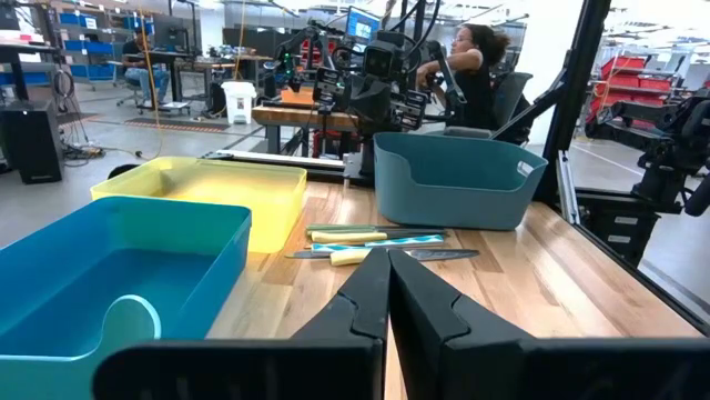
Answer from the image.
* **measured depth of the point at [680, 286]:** 207.5 cm
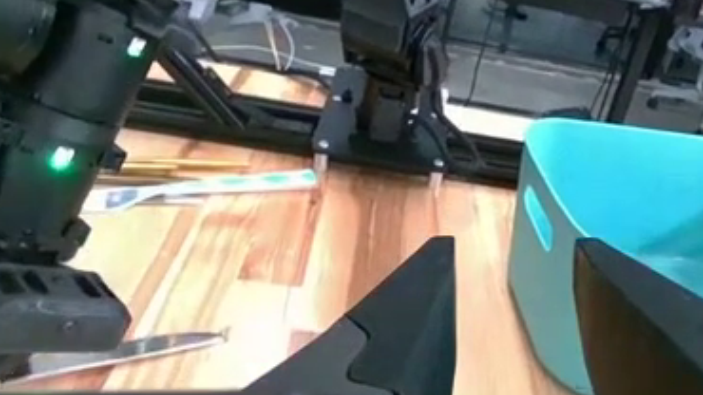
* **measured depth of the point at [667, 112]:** 318.0 cm
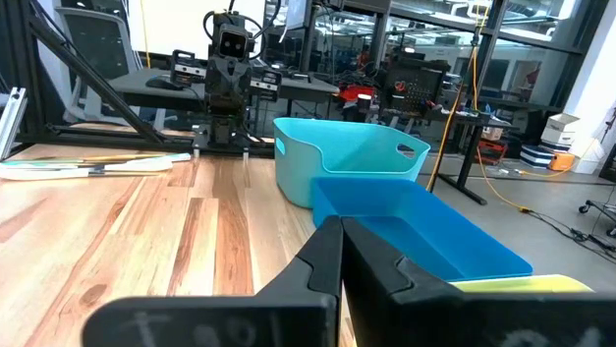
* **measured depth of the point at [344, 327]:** 31.5 cm
